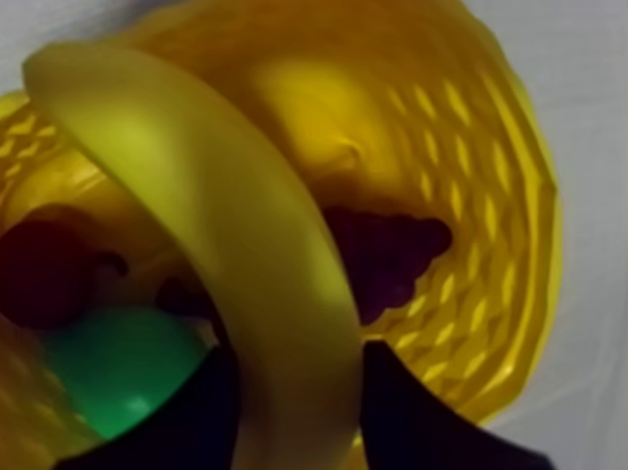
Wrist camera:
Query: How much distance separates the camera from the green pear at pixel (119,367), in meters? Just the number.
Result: 0.181
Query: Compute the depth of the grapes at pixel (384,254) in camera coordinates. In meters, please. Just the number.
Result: 0.216
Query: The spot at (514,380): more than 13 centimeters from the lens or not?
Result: Yes
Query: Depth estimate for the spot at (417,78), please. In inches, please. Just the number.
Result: 7.4
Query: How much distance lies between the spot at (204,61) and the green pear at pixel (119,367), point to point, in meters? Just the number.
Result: 0.128
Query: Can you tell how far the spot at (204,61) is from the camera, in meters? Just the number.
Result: 0.204
